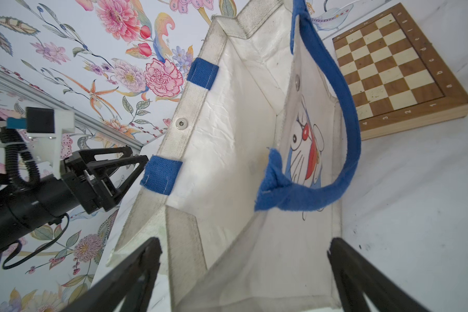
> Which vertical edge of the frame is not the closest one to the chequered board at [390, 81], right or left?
left
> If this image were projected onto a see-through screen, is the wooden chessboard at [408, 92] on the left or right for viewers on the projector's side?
right
